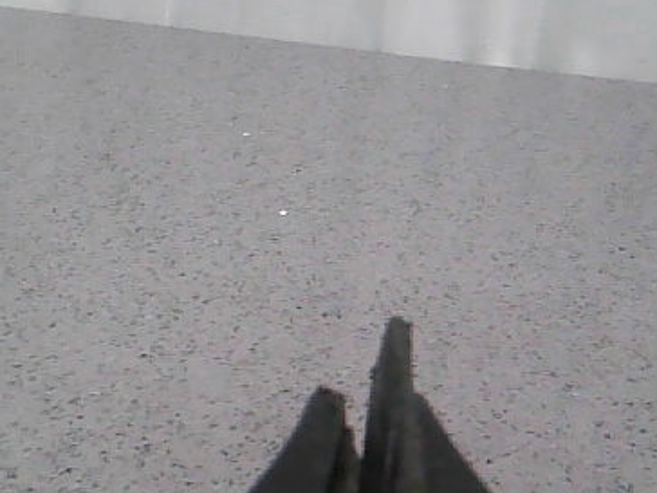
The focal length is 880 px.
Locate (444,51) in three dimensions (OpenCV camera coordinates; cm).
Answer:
(9.9, -16.5, 74.9)

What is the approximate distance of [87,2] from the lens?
76.3 centimetres

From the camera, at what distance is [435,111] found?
0.657m

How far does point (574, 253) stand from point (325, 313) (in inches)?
6.21

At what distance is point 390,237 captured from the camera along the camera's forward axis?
50.5 cm

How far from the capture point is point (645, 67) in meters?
0.733

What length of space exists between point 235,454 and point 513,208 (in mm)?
261

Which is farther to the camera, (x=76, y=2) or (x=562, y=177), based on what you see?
(x=76, y=2)

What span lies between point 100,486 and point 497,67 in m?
0.519

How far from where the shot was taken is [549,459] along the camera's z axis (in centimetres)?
36.5

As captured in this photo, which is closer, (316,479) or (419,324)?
(316,479)

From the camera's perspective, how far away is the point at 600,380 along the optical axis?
409 mm

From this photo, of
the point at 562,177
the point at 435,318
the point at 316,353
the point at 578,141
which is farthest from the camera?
the point at 578,141

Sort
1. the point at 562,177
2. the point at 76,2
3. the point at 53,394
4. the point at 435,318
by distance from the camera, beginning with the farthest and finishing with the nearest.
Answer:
1. the point at 76,2
2. the point at 562,177
3. the point at 435,318
4. the point at 53,394

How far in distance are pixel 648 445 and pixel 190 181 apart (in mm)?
305

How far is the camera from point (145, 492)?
13.41 inches

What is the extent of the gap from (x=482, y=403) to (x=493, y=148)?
0.263 metres

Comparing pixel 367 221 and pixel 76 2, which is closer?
pixel 367 221

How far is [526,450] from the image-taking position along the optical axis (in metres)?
0.368

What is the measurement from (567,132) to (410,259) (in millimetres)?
223

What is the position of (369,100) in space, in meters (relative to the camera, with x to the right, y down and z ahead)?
(0.031, -0.110, 0.668)

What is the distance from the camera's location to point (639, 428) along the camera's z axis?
38.3cm

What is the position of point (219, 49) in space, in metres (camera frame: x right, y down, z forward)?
(-0.088, -0.160, 0.729)
